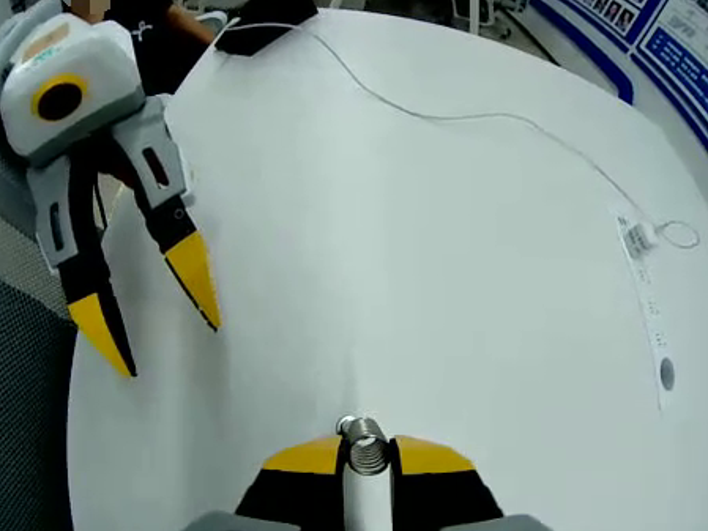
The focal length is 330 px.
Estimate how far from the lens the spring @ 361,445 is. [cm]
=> Its depth is about 11.4 cm.
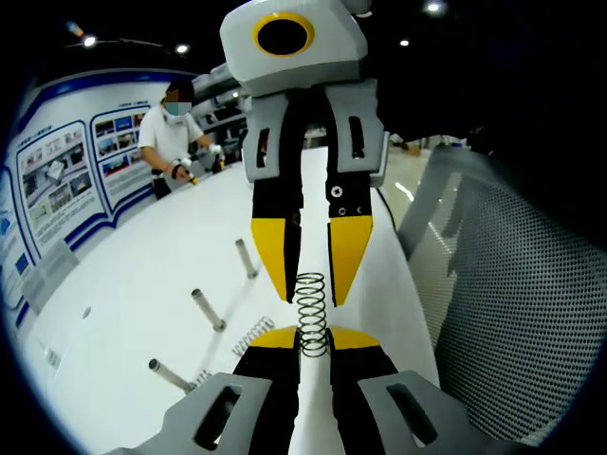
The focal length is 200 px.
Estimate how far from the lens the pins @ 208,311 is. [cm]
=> Its depth is about 17.8 cm.
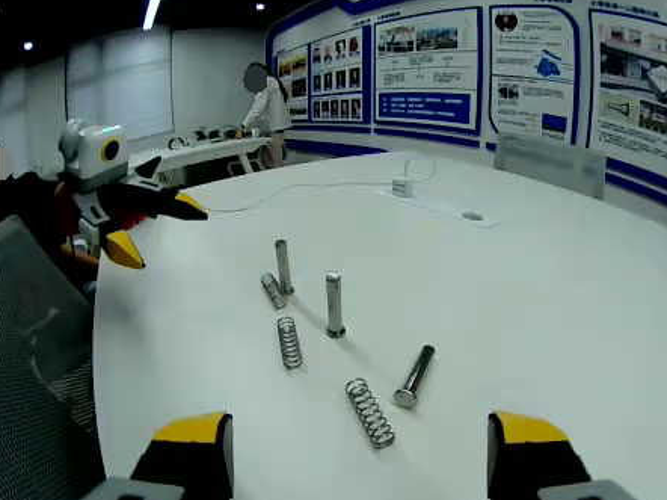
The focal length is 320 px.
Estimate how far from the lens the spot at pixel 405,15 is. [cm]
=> Its depth is about 220.6 cm.
